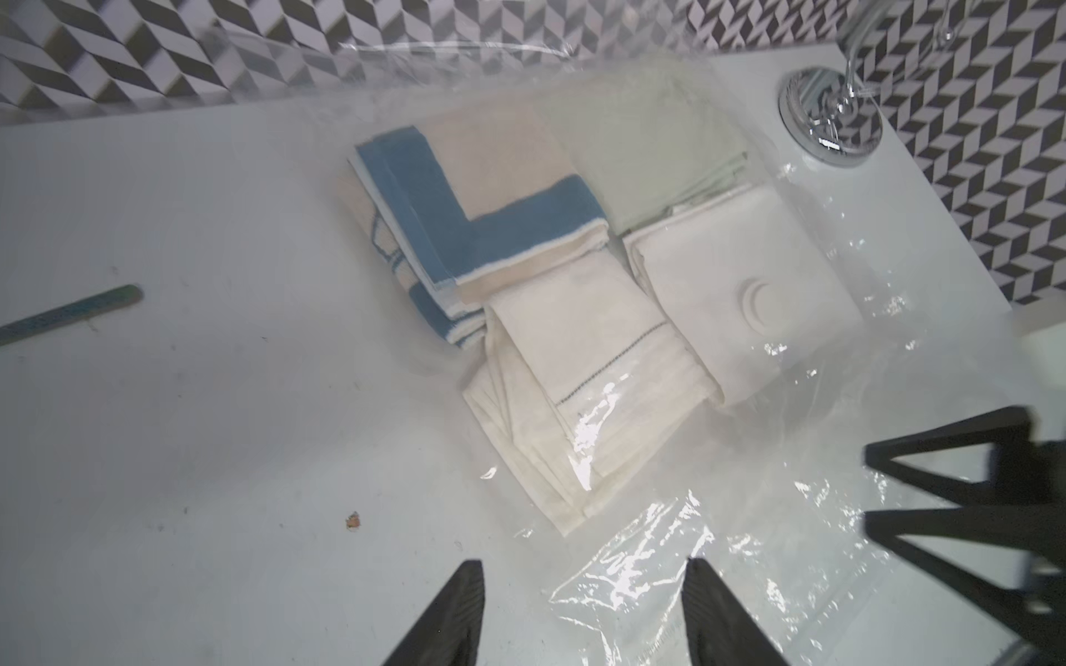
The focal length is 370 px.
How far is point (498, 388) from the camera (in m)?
0.298
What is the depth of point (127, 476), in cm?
25.8
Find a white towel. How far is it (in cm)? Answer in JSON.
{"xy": [721, 277], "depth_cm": 38.6}
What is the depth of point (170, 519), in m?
0.256
